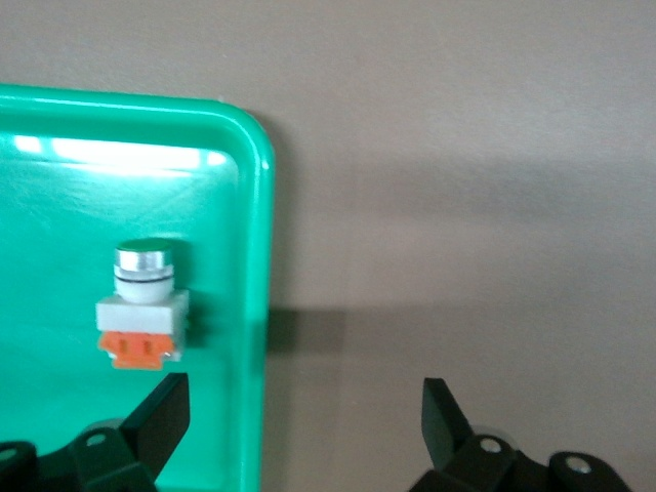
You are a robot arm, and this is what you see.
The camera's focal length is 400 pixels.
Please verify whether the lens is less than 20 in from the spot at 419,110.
Yes.
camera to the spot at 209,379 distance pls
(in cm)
Looks like 23.3 cm.
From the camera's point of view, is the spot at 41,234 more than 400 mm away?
No.
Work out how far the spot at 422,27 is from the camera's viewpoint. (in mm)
Estimated at 198 mm.
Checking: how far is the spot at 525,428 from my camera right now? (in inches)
About 9.8 in from the camera.
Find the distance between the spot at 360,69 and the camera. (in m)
Roughly 0.201 m.
